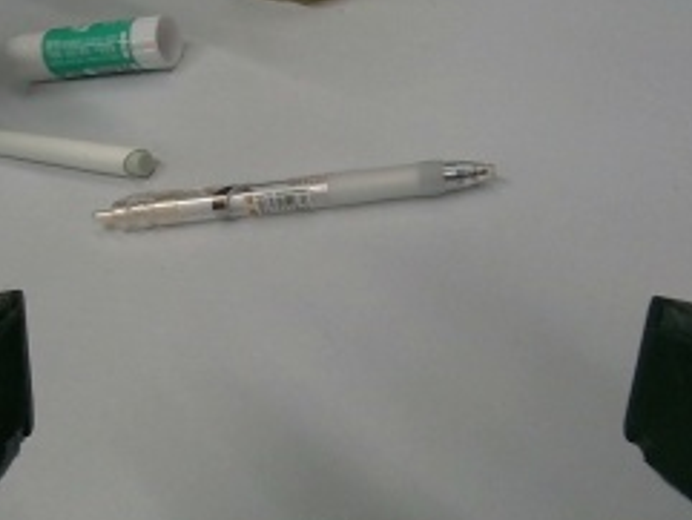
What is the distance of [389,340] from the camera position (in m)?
0.180

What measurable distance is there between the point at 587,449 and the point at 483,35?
171 mm

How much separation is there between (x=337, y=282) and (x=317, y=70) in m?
0.117

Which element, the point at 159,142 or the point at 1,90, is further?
the point at 1,90

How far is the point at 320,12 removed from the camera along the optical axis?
30.1 cm

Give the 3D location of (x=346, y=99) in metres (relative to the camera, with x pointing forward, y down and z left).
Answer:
(0.255, -0.065, 0.001)

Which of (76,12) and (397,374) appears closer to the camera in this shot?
(397,374)

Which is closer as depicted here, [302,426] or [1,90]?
[302,426]

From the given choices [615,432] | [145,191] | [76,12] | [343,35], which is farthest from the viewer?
[76,12]

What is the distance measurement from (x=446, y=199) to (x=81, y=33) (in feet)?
0.698

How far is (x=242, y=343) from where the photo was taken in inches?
7.49

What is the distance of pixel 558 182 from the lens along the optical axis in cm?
20.4

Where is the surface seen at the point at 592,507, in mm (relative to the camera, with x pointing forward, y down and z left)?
(143, 54, -53)

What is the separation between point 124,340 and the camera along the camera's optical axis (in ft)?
0.658

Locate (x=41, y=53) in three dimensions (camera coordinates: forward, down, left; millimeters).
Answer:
(308, -109, 159)

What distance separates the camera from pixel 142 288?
0.214 metres

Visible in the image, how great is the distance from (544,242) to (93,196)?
0.177m

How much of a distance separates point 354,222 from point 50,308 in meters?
0.115

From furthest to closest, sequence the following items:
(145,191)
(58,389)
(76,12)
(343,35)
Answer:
(76,12)
(343,35)
(145,191)
(58,389)

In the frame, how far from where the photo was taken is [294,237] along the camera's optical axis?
0.701 feet

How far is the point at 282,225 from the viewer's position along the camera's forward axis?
218 mm

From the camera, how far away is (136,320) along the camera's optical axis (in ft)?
0.674

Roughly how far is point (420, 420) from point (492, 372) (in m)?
0.023
